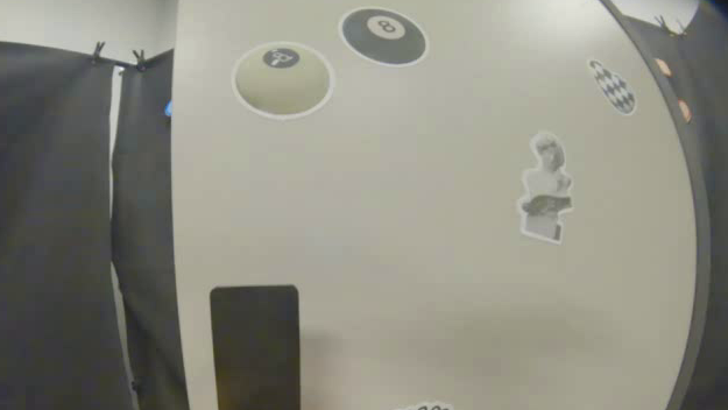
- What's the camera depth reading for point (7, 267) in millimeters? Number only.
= 566
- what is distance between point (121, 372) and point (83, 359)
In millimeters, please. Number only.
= 132
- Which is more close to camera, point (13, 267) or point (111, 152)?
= point (13, 267)
